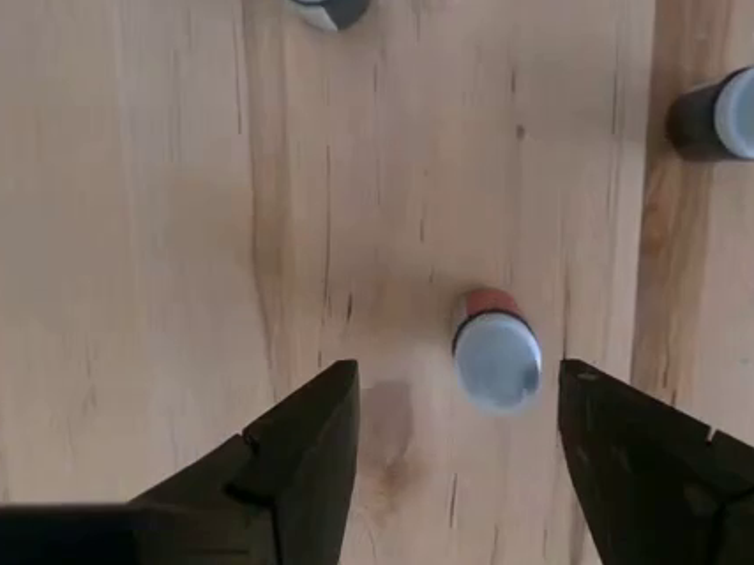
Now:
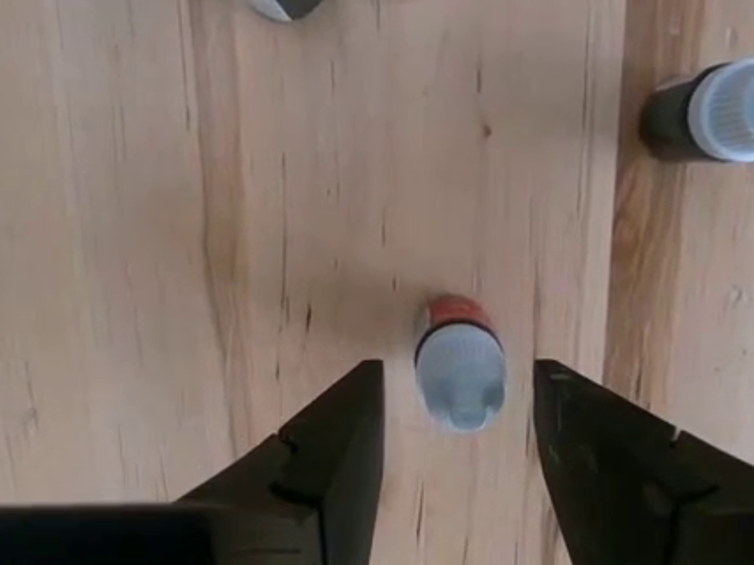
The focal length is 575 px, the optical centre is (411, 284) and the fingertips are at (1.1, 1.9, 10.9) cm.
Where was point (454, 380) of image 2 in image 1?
[490, 366]
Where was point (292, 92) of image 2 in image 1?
[337, 98]
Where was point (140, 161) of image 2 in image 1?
[195, 160]
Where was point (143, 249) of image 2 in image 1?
[197, 243]
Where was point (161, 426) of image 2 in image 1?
[211, 410]
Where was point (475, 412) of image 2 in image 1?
[511, 396]
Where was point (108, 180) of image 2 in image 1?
[165, 178]
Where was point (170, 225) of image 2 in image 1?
[221, 220]
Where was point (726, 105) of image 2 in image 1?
[751, 106]
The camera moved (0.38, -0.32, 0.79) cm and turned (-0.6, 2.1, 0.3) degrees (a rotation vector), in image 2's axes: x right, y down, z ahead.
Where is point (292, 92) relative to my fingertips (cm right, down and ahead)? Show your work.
Same point in image 1: (337, 98)
Lens distortion: small
Corrected for the turn = (337, 98) rotated by (0.6, -2.1, -0.3) degrees = (314, 91)
Shift in x = 314 - 292 = 22 px
Pixels from centre = 314 - 411 = -97 px
Depth = (focal length * move right - pixels from centre * move ahead) / shift = (575 * 0.38 - (-97) * 0.79) / 22 = (218.5 - (-76.63)) / 22 = 295.13 / 22 = 13.4 cm
Right of the camera = (x - centre x) * depth / focal length = (292 - 411) * 13.4 / 575 = -2.8 cm
Down from the camera = (y - centre y) * depth / focal length = (92 - 284) * 13.4 / 575 = -4.5 cm
Offset = (right, down, depth) - fingertips = (-2.8, -4.5, 13.4) - (1.1, 1.9, 10.9) = (-3.9, -6.4, 2.5) cm
Would the fingertips close on that exact spot? no
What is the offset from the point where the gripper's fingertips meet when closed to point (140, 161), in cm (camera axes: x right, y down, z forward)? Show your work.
Same point in image 1: (195, 160)
Lens distortion: small
Corrected for the turn = (195, 160) rotated by (0.6, -2.1, -0.3) degrees = (169, 153)
Shift in x = 169 - 140 = 29 px
Pixels from centre = 169 - 411 = -242 px
Depth = (focal length * move right - pixels from centre * move ahead) / shift = (575 * 0.38 - (-242) * 0.79) / 29 = (218.5 - (-191.18)) / 29 = 409.68 / 29 = 14.1 cm
Right of the camera = (x - centre x) * depth / focal length = (140 - 411) * 14.1 / 575 = -6.6 cm
Down from the camera = (y - centre y) * depth / focal length = (161 - 284) * 14.1 / 575 = -3.0 cm
Offset = (right, down, depth) - fingertips = (-6.6, -3.0, 14.1) - (1.1, 1.9, 10.9) = (-7.7, -4.9, 3.2) cm
Would the fingertips close on that exact spot? no
